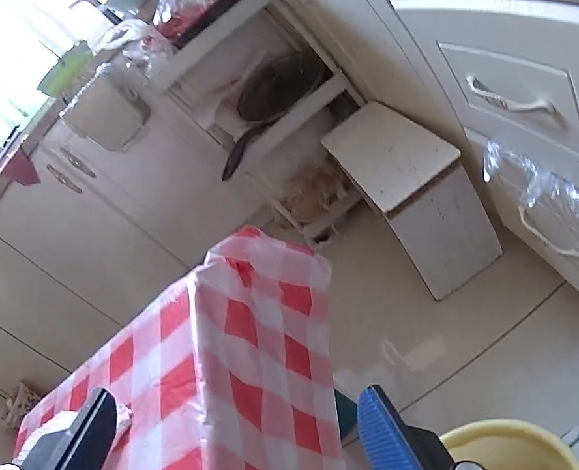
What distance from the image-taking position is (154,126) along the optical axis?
108.2cm

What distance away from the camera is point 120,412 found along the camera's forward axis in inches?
15.45

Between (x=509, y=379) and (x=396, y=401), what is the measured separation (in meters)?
0.21

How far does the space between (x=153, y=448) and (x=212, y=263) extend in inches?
10.66

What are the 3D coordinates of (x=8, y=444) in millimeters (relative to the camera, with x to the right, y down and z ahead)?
(-1182, 864, 1221)

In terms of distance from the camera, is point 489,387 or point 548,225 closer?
point 548,225

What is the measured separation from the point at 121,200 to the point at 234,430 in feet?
3.28

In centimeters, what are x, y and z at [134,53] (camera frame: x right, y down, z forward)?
(-36.0, -46.0, 86.8)

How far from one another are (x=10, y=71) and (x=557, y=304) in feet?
6.66

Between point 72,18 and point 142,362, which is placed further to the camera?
point 72,18

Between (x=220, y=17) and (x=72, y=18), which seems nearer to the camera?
(x=220, y=17)

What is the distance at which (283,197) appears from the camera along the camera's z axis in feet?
3.47

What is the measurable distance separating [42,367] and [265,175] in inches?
48.78

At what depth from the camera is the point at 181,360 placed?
395 mm

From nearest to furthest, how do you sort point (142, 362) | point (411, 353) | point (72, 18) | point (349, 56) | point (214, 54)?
point (142, 362)
point (411, 353)
point (349, 56)
point (214, 54)
point (72, 18)

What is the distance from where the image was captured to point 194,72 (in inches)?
40.14

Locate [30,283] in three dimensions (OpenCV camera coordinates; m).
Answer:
(-0.913, 0.147, 1.204)

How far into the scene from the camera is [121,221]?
1.20 meters

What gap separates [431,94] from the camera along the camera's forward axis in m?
0.59

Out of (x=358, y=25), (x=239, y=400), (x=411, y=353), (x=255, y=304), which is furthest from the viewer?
(x=411, y=353)

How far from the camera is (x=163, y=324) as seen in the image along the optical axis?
46.6 centimetres

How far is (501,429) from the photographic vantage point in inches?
12.07

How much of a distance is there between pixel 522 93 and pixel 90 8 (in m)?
1.50
